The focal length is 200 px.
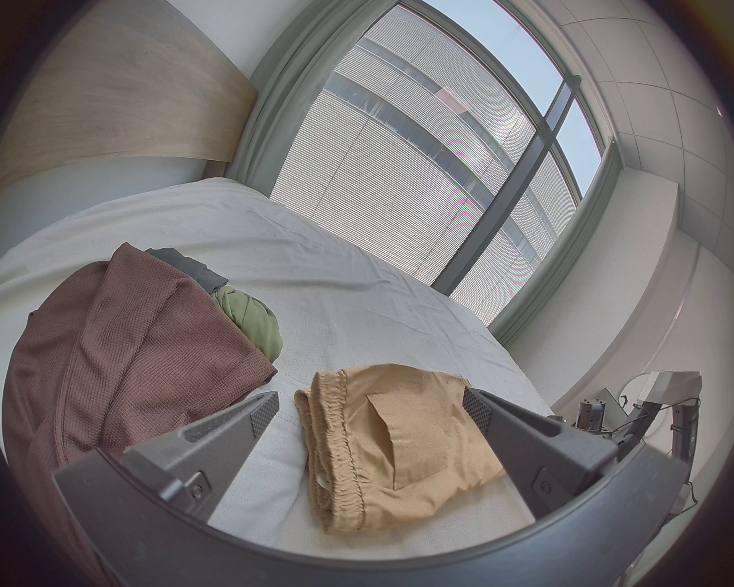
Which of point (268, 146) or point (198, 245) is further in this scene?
point (268, 146)

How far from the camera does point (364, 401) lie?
19.7cm

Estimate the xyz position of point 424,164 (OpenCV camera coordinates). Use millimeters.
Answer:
(356, -794, 1062)

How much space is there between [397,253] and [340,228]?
42.3 cm

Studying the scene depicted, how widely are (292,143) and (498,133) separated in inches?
53.85

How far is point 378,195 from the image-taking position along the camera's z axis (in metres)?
1.116

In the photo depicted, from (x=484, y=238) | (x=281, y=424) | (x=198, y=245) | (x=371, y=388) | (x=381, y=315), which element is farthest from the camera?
(x=484, y=238)

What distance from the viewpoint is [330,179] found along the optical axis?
1017 millimetres

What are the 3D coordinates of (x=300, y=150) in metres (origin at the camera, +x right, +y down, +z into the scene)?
(-0.362, -0.781, 0.902)

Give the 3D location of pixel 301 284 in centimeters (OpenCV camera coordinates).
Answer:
(-15.0, -2.1, 44.3)

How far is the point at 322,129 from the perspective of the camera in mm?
865

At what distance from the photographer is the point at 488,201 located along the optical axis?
1.252 meters

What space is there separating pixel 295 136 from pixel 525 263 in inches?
76.72

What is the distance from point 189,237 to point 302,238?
1.362 feet

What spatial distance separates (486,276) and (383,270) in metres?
1.012

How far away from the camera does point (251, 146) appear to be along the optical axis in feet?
2.465

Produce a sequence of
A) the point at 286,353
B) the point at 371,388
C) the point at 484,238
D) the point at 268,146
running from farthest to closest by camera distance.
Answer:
the point at 484,238
the point at 268,146
the point at 286,353
the point at 371,388

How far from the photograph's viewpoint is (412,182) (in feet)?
3.636

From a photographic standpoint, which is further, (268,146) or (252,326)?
(268,146)

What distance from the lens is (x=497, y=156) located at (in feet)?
3.551

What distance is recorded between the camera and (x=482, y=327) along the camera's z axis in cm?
128.6

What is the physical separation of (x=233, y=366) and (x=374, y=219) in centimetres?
116.7

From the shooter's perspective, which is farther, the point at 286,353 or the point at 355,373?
the point at 286,353
